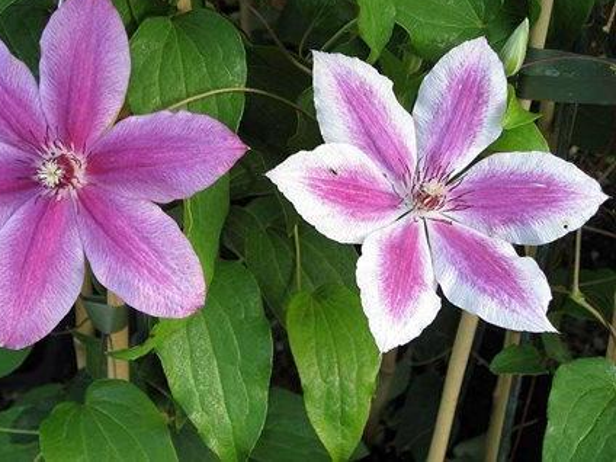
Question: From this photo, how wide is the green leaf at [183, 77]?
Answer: Approximately 4.7 centimeters.

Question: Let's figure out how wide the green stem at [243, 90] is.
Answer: Approximately 0.2 centimeters.

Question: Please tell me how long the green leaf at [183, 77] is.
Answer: Approximately 11.2 centimeters.

